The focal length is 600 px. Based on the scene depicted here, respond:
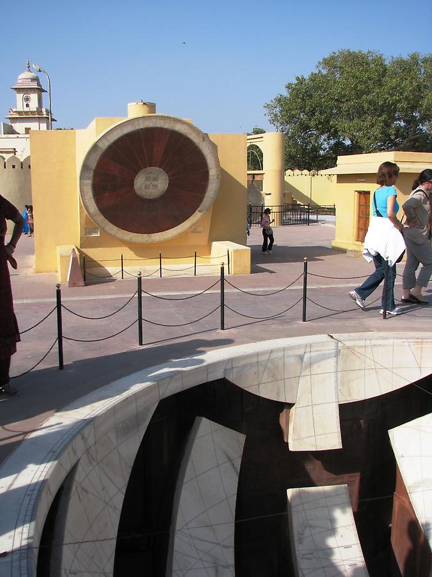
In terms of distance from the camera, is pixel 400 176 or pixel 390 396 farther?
pixel 400 176

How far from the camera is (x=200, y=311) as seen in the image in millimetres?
9797

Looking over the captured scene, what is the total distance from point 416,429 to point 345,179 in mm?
10730

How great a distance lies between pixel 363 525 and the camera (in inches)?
364

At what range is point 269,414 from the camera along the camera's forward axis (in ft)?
27.9

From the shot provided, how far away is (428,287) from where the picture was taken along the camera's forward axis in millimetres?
11688

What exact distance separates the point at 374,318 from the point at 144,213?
247 inches

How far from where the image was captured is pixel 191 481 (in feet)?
23.9

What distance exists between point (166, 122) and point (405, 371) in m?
7.54

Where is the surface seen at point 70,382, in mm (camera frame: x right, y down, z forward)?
(-1580, 1020, 6535)

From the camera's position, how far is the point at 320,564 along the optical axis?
8078mm

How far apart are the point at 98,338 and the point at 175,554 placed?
2941 millimetres

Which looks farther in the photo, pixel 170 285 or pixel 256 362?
pixel 170 285

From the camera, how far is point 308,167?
3962 cm

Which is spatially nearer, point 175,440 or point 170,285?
point 175,440

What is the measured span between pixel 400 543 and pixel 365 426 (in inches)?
73.3

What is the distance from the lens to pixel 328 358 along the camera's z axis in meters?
7.98

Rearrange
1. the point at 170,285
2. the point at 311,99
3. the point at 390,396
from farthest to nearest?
the point at 311,99 → the point at 170,285 → the point at 390,396

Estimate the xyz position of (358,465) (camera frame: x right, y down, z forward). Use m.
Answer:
(2.17, 2.68, 9.13)

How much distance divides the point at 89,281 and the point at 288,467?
626cm

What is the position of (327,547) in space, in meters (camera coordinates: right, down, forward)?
(1.53, 3.56, 8.27)

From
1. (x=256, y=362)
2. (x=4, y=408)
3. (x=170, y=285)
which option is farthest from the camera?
(x=170, y=285)

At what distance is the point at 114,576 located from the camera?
7.24 metres
